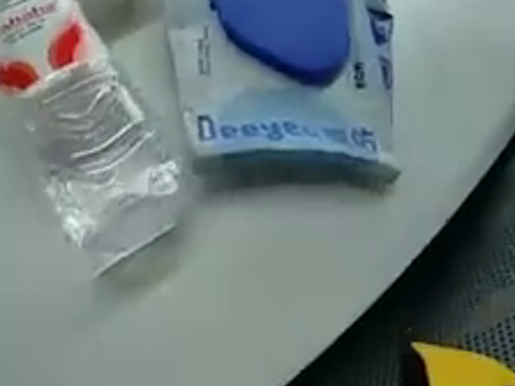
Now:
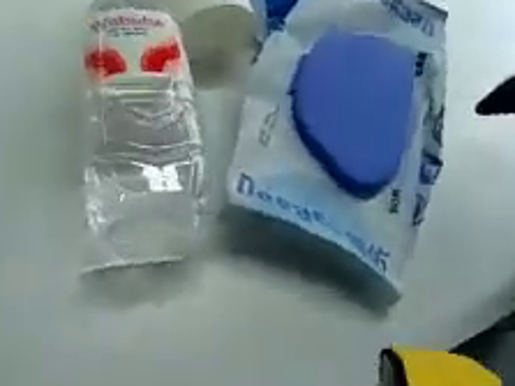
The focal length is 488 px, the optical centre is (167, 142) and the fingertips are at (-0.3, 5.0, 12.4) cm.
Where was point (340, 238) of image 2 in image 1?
[318, 140]
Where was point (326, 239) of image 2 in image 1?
[305, 149]
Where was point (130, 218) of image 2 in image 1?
[107, 220]
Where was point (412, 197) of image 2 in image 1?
[375, 63]
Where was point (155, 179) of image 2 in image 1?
[115, 170]
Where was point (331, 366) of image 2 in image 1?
[352, 267]
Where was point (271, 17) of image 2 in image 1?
out of view
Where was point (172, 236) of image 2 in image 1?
[154, 214]
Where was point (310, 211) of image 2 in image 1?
[280, 125]
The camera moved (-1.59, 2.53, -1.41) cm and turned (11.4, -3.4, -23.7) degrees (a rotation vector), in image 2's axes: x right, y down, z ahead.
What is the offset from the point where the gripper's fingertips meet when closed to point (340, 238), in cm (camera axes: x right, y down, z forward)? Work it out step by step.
In image 1: (318, 140)
Lens distortion: noticeable, but triangulation still works here
Without the rotation = (318, 140) rotated by (-11.4, 3.4, 23.7) degrees = (322, 308)
Disparity in y = 308 - 238 = 70 px
Pixels from centre = 308 - 142 = 166 px
Depth = (focal length × move down - pixels from centre × move ahead) / disparity = (488 × 2.53 - 166 × (-1.41)) / 70 = (1234.64 - (-234.06)) / 70 = 1468.7 / 70 = 21.0 cm
Right of the camera ≈ 7.8 cm
Down from the camera ≈ 4.4 cm
From the fingertips = (right, down, depth) - fingertips = (7.8, 4.4, 21.0) - (-0.3, 5.0, 12.4) = (8.1, -0.6, 8.6) cm
If I closed now, would that point be between the fingertips? no
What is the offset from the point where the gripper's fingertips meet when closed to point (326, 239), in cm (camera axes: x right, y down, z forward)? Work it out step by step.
In image 1: (305, 149)
Lens distortion: small
Without the rotation = (305, 149) rotated by (-11.4, 3.4, 23.7) degrees = (306, 311)
Disparity in y = 311 - 239 = 72 px
Pixels from centre = 311 - 142 = 169 px
Depth = (focal length × move down - pixels from centre × move ahead) / disparity = (488 × 2.53 - 169 × (-1.41)) / 72 = (1234.64 - (-238.29)) / 72 = 1472.93 / 72 = 20.5 cm
Right of the camera ≈ 7.0 cm
Down from the camera ≈ 4.3 cm
From the fingertips = (right, down, depth) - fingertips = (7.0, 4.3, 20.5) - (-0.3, 5.0, 12.4) = (7.3, -0.7, 8.1) cm
If I closed now, would that point be between the fingertips? no
